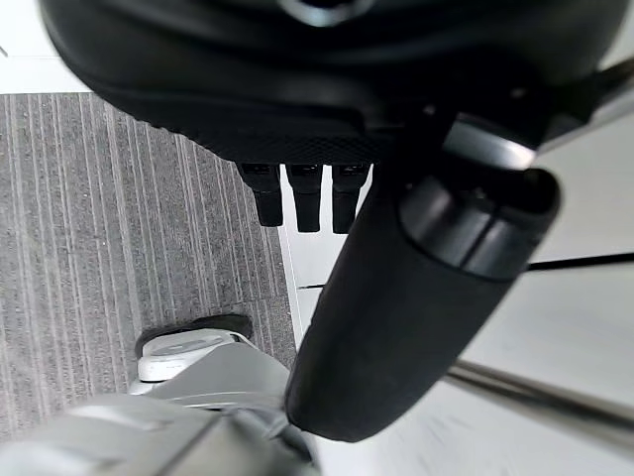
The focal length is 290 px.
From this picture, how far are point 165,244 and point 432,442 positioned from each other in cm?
56.7

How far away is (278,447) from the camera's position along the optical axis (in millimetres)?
135

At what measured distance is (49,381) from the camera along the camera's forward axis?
0.502 metres

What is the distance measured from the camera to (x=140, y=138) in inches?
22.80

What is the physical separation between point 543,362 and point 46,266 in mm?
709

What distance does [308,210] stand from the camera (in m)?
0.159

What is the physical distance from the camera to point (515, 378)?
123 mm

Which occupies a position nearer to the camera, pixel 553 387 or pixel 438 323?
pixel 438 323

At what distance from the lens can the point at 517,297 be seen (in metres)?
0.116

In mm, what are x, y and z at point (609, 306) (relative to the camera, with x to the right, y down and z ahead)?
(84, 16, 89)

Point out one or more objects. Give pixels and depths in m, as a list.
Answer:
- grey striped floor (119, 228): 0.554 m

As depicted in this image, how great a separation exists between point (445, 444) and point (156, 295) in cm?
56.2

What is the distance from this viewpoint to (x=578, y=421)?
10.1cm

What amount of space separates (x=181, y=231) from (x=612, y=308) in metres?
0.628

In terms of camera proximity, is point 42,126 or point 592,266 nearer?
point 592,266

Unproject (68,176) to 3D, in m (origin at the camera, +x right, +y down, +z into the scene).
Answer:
(-0.481, -0.141, 0.537)

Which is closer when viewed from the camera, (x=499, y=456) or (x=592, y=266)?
(x=592, y=266)

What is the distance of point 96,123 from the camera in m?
0.557
